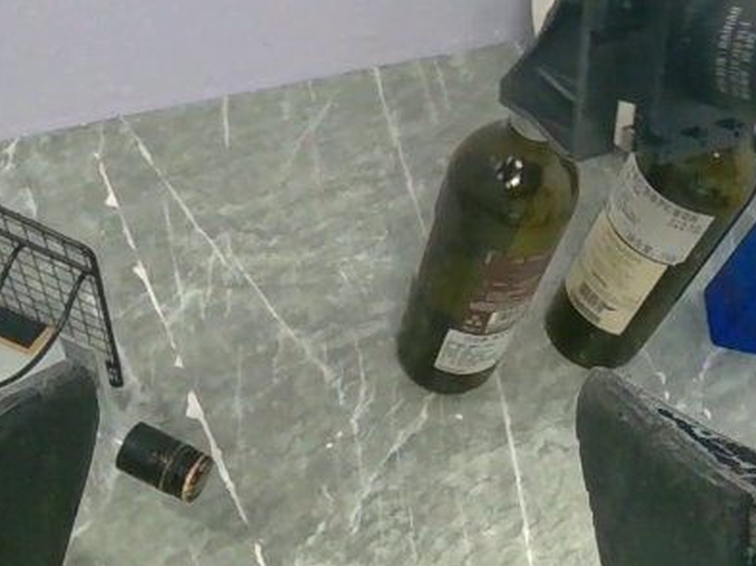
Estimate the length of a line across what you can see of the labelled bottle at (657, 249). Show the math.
Physical span: about 6.9 cm
Endpoints: (602, 212), (695, 274)
Span in the image = sqrt((695 - 602)^2 + (274 - 212)^2) = 112 px
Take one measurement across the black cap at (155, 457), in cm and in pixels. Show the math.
Physical span: about 5.1 cm
Endpoints: (122, 441), (203, 482)
Span in the image = sqrt((203 - 122)^2 + (482 - 441)^2) = 91 px
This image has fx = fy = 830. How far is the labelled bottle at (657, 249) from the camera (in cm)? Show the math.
Depth = focal length * physical span / span in the image = 830 * 6.9 / 112 = 51.1 cm
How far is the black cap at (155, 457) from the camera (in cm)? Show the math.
Depth = focal length * physical span / span in the image = 830 * 5.1 / 91 = 46.5 cm
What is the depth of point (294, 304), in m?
0.610
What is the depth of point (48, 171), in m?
0.652
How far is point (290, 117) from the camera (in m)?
0.731
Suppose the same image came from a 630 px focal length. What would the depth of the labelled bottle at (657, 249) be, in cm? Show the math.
Depth = focal length * physical span / span in the image = 630 * 6.9 / 112 = 38.8 cm
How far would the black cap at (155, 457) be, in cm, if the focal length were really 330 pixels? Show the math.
Depth = focal length * physical span / span in the image = 330 * 5.1 / 91 = 18.5 cm
